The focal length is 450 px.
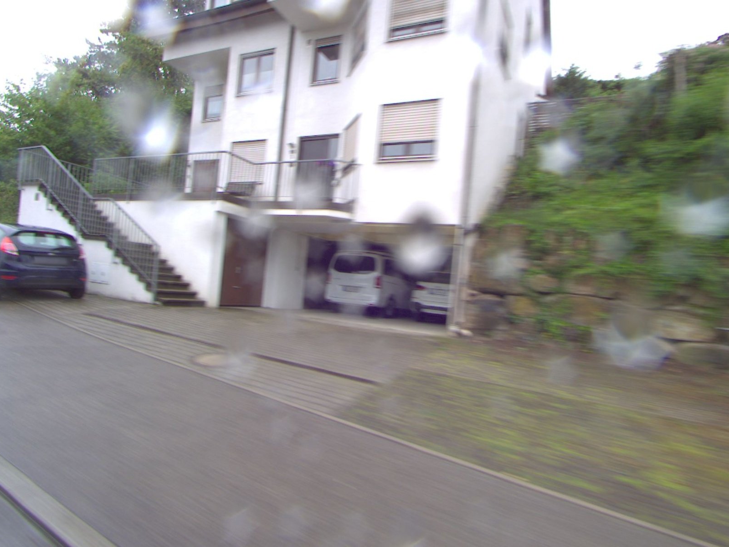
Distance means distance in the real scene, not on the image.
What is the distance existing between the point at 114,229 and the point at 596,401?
12186mm

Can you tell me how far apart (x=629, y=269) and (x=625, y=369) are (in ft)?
6.14

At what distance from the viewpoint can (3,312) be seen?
7.84 metres

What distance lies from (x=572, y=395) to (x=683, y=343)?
373cm

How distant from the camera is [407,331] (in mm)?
9943

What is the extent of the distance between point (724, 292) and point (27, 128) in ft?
64.4

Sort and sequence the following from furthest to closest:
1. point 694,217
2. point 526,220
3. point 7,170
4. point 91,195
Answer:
point 7,170 → point 91,195 → point 526,220 → point 694,217

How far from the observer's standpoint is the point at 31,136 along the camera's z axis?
15463mm

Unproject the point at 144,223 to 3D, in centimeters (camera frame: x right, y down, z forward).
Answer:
(-576, -125, 1187)

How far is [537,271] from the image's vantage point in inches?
359

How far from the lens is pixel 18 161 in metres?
14.9

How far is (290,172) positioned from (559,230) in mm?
7832

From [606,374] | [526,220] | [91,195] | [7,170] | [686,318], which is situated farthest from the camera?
[7,170]

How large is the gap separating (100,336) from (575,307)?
8.30m

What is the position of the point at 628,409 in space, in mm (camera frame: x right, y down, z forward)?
(3186, 1570, 5345)

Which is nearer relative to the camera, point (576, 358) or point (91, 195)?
point (576, 358)

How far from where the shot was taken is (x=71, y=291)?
976 centimetres

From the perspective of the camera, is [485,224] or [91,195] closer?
[485,224]

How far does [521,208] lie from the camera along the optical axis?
1118 cm

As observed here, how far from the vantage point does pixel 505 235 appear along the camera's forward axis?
9.54 meters

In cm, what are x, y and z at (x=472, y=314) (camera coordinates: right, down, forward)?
(220, 82, 914)

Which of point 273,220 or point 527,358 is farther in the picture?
point 273,220

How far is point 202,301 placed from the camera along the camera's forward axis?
1057cm
